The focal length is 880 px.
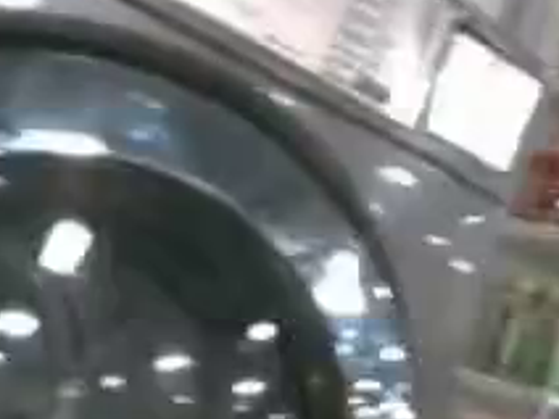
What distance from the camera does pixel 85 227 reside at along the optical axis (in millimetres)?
595

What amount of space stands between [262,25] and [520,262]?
4.243 ft

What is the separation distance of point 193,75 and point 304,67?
77mm

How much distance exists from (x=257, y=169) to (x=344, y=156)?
6.6 cm

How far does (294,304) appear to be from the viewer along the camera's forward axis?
0.646 meters

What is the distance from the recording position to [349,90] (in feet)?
2.059

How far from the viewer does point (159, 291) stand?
62.8cm

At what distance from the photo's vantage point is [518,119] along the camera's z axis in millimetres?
720

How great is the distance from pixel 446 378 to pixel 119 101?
1.182ft

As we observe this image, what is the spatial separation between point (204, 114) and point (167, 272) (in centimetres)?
11.4

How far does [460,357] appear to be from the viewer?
737 millimetres

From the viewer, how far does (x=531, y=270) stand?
1736 millimetres

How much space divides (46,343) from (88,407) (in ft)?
0.176

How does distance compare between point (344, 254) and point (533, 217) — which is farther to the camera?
point (533, 217)

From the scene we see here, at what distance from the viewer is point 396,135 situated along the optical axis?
2.145ft

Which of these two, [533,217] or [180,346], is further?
[533,217]

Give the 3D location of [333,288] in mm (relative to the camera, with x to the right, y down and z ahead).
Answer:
(42, 59, 652)

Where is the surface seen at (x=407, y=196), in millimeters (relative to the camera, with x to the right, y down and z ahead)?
(100, -10, 669)

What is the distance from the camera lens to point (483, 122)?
0.700 metres

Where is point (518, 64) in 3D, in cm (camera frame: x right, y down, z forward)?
(19.9, -12.1, 71.1)
